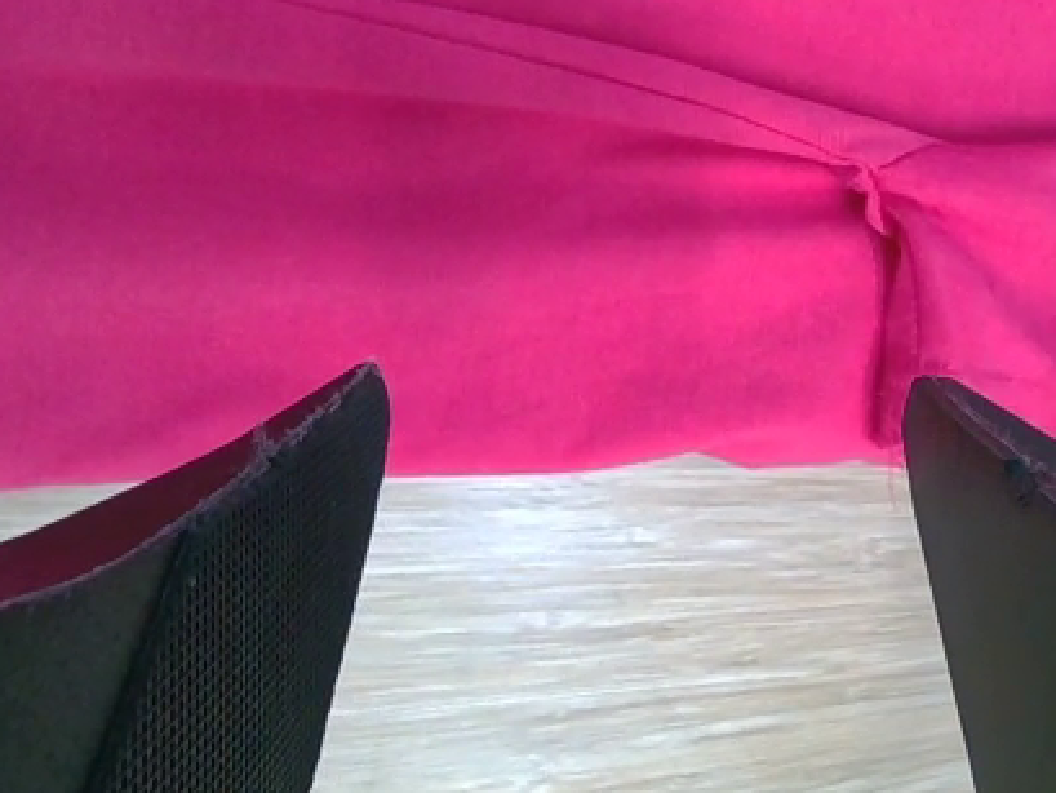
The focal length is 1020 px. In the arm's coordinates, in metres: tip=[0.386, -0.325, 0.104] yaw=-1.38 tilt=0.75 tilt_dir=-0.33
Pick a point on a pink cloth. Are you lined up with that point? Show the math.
Pink cloth: pixel (664, 52)
Spot straight below the gripper: (498, 278)
Error right in the picture ~ 0.039 m
Error up in the picture ~ 0.049 m
Picture right, in the arm's axes = (cos(yaw), sin(yaw)) = (cos(-1.38), sin(-1.38)) = (0.190, -0.982)
Picture up, in the arm's axes = (-sin(yaw), cos(yaw)) = (0.982, 0.190)
Move = error right * picture right + error up * picture up = 0.039 * (0.190, -0.982) + 0.049 * (0.982, 0.190) = (0.056, -0.029) m
Target = tip + move = (0.386, -0.325) + (0.056, -0.029) = (0.442, -0.354) m
Distance to move = sqrt(0.056**2 + (-0.029)**2) = 0.063 m
Lined up (within 0.02 m)? 0.063 >= 0.02, so no
